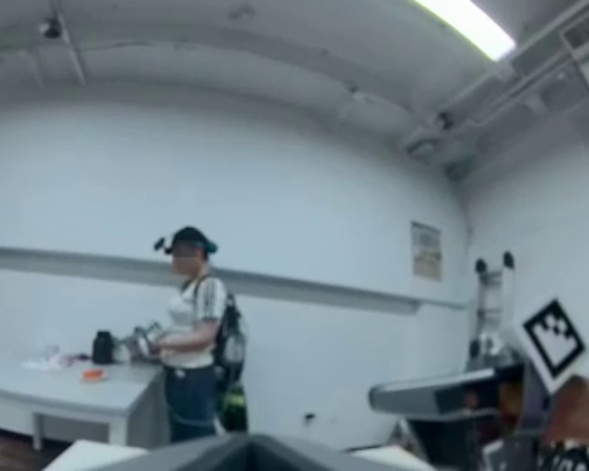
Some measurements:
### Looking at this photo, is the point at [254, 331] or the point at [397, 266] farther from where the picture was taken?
It's the point at [397, 266].

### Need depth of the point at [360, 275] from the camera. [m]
2.19 m or so.

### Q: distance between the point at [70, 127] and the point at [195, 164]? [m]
Best guess: 1.10 m.

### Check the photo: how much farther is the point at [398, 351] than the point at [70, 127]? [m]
The point at [398, 351] sits 0.54 m further back.

